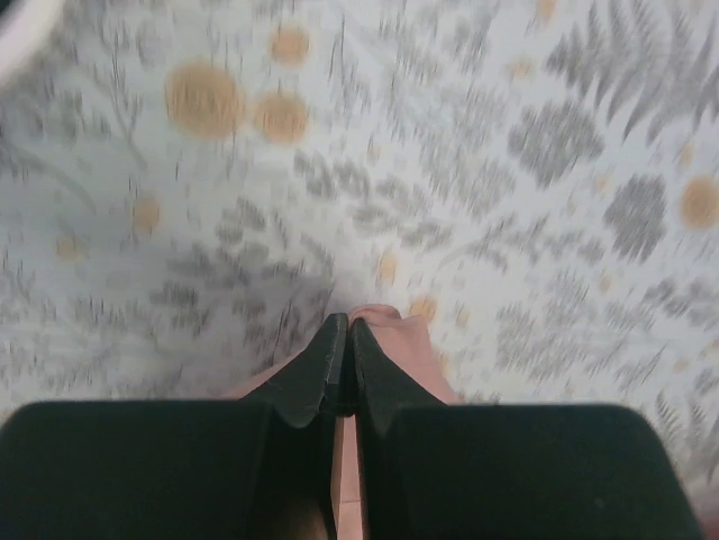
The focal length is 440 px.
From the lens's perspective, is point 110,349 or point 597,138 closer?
point 110,349

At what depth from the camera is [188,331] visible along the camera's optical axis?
243 millimetres

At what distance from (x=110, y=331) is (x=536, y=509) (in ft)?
0.814

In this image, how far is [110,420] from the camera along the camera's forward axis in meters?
0.033

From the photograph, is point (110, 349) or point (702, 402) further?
point (702, 402)

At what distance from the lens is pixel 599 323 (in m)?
0.319

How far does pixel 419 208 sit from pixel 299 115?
89 mm

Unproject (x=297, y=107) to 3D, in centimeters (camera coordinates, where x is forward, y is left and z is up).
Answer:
(24.2, 2.9, 9.2)

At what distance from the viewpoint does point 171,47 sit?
221 mm

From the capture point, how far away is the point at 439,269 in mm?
278

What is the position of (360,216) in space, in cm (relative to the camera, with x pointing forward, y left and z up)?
(26.0, -0.6, 3.4)

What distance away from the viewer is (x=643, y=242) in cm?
31.9

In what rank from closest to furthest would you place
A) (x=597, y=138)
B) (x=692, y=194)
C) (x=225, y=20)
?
(x=225, y=20)
(x=597, y=138)
(x=692, y=194)

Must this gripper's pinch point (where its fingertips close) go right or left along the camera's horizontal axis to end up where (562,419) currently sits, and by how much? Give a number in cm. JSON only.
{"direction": "right", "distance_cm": 1.7}

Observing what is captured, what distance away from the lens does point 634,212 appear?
1.028 ft

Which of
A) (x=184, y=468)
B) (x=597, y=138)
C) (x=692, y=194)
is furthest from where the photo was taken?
(x=692, y=194)

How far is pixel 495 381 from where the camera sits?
0.991 ft

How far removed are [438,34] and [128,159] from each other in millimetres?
188

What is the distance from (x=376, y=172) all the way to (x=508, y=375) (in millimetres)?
166

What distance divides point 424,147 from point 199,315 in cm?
16.3

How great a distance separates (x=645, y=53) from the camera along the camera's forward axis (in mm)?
297

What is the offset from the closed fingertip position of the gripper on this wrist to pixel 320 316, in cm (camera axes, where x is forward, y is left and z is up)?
(11.3, 1.6, -0.7)

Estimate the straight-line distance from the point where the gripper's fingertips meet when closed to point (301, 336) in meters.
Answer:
0.117

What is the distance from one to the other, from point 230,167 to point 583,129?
23.1cm

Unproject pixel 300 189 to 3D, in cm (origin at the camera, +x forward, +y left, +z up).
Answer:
(24.9, 2.8, 4.8)

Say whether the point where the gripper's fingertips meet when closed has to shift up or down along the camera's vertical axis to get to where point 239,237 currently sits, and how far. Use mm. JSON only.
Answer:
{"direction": "up", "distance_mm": 38}

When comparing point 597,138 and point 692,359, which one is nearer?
point 597,138
